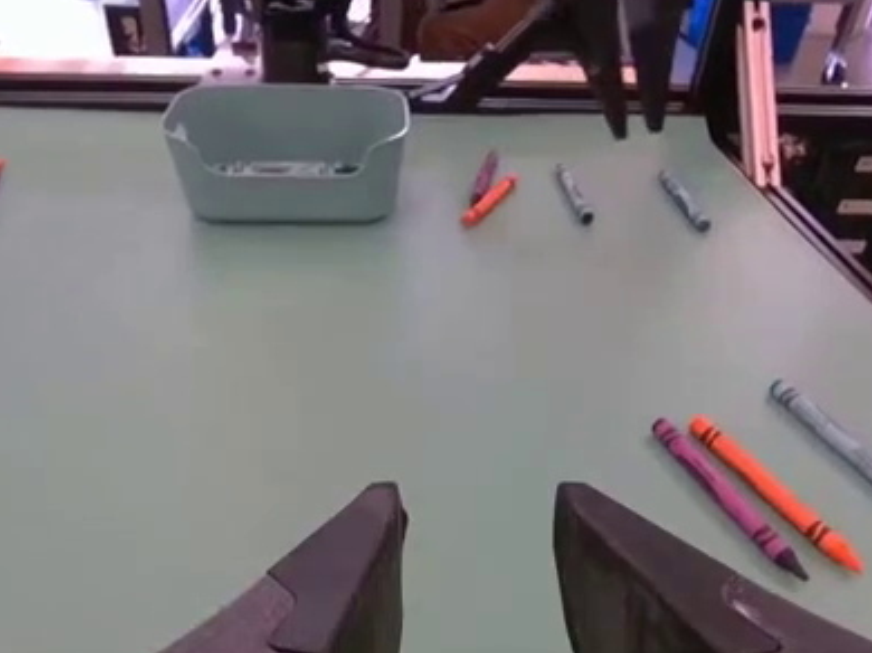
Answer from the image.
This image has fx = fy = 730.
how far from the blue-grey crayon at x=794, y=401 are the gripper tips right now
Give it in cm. 29.5 centimetres
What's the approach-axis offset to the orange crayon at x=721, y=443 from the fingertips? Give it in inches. 7.8 inches
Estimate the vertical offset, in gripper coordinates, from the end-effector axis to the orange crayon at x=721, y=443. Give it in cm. down by 7.5 centimetres
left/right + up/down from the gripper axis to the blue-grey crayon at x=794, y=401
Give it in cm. right by 17.3 centimetres, down by 6.6 centimetres
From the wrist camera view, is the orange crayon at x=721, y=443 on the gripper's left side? no
